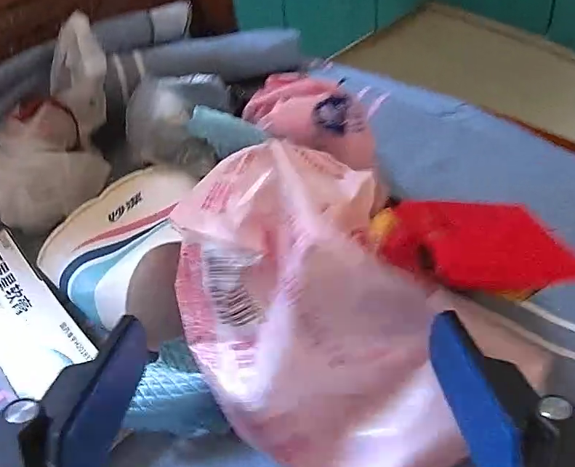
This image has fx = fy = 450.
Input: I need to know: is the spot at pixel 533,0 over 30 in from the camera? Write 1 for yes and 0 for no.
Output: 1
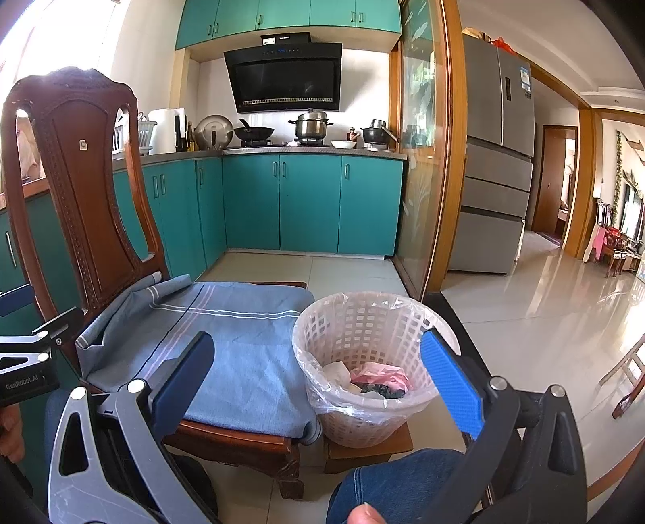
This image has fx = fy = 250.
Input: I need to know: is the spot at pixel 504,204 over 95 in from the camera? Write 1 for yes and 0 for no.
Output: 0
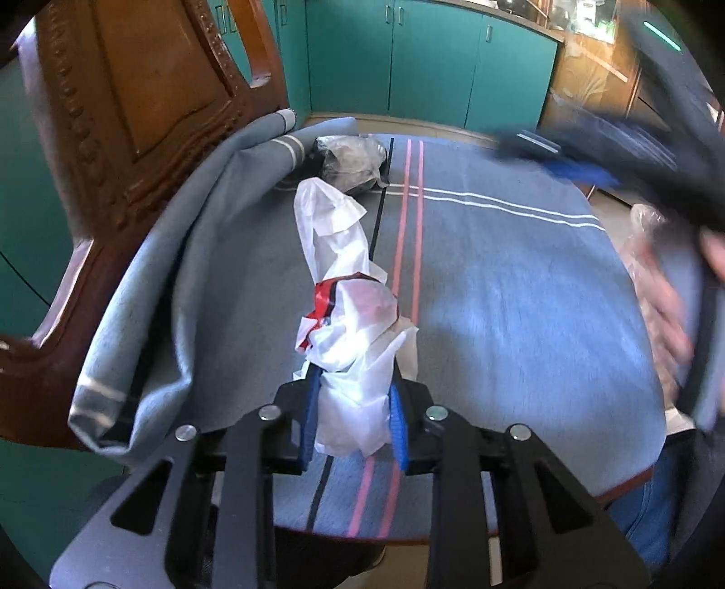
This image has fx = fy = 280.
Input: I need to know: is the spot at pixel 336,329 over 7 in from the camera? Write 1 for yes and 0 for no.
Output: 0
